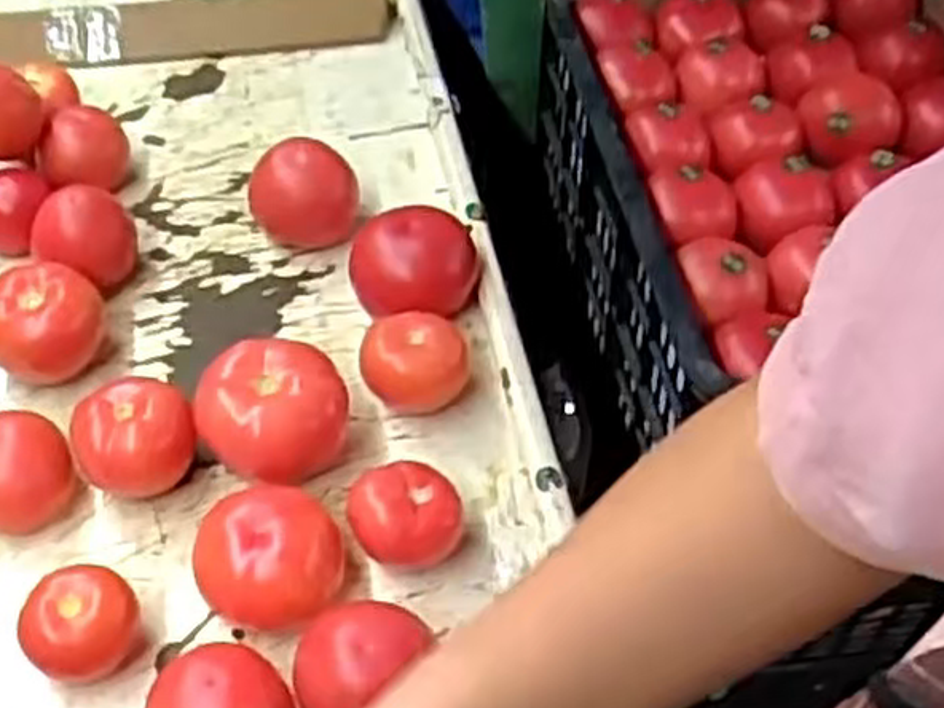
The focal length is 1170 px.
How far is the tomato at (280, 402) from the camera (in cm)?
68.8
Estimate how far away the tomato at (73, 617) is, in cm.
61.3
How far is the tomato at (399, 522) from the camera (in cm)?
64.6
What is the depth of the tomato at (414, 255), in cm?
76.1
